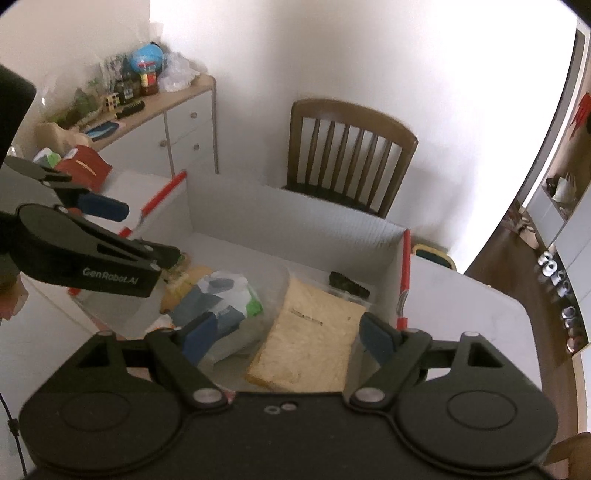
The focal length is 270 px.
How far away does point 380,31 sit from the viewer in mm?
624

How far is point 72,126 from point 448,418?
0.96m

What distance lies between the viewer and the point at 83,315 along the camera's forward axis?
276 mm

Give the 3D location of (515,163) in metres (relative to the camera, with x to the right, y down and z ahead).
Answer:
(0.850, -0.334, 0.727)

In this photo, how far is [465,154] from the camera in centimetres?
80.2

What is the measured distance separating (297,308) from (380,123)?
80.9cm

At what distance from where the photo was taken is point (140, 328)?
27.3cm

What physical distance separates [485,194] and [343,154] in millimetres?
597

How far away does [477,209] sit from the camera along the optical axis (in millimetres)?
928

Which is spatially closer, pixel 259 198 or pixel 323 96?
pixel 259 198

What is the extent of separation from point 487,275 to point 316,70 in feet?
5.30

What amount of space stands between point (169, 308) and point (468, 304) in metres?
0.40

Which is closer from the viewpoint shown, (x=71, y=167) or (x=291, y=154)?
(x=71, y=167)

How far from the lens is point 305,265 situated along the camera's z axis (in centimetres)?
36.5

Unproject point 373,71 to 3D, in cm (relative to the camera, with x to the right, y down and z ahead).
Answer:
(27.8, -59.5, 73.0)

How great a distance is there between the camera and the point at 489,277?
4.834ft

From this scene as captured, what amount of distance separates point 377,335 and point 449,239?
119.0 centimetres

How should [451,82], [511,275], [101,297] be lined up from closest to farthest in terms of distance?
[101,297] → [451,82] → [511,275]

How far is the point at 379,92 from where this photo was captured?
0.78 metres

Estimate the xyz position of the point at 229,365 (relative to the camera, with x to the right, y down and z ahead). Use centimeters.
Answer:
(-6.1, 11.7, 26.1)

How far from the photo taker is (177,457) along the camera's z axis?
0.04m

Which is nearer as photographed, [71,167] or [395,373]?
[395,373]

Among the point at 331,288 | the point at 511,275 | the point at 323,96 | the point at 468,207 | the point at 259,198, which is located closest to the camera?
the point at 259,198
